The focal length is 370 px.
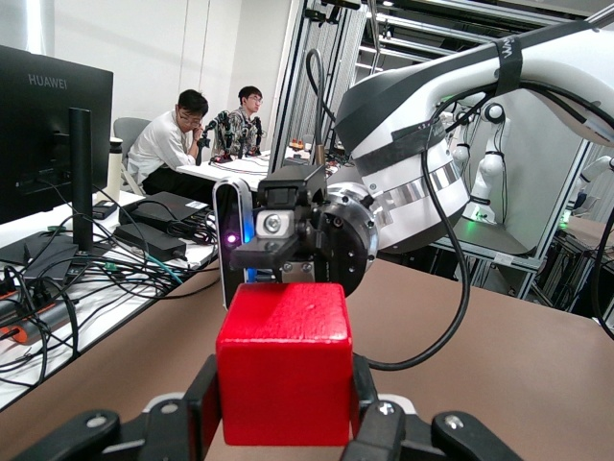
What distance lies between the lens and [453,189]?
0.344m

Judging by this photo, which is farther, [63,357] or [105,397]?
[63,357]

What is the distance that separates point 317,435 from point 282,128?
122.3cm

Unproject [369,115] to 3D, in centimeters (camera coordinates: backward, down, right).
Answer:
(-34.2, -11.0, 5.5)

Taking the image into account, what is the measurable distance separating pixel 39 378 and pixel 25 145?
19.39 inches

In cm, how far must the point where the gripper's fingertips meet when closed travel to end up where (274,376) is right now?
3.3

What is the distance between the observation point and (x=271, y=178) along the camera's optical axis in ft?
0.734

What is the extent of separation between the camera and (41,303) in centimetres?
63.3

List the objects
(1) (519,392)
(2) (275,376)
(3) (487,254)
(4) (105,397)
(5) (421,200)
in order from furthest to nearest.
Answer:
1. (3) (487,254)
2. (1) (519,392)
3. (4) (105,397)
4. (5) (421,200)
5. (2) (275,376)

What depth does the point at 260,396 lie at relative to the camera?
135mm

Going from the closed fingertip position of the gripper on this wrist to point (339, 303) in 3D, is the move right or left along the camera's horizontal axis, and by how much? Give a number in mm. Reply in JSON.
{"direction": "right", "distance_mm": 23}

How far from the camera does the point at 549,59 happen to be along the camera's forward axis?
1.076 ft

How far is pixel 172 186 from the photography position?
8.457 ft

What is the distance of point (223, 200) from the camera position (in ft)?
0.780

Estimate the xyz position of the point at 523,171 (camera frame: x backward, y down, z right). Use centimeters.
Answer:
(-240.0, -41.1, 138.7)

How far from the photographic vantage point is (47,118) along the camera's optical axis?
31.52 inches

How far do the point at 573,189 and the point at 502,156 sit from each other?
73.0cm

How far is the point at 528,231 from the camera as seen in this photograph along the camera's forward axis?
212.0 cm

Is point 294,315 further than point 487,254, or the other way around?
point 487,254

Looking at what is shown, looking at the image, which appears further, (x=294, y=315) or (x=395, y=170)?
(x=395, y=170)

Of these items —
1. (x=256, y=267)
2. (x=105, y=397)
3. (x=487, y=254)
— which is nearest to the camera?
(x=256, y=267)

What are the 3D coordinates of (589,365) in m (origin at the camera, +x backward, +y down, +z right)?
(-0.916, 0.325, 0.695)

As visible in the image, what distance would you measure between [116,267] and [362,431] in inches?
33.49

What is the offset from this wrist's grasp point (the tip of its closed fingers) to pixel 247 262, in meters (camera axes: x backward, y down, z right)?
(-0.007, -0.049, -0.018)

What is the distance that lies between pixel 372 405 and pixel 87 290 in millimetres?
792

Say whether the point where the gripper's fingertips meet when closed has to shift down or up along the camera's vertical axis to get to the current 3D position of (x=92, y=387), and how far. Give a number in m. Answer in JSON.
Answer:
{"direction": "down", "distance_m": 0.157}

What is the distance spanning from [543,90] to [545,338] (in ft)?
2.927
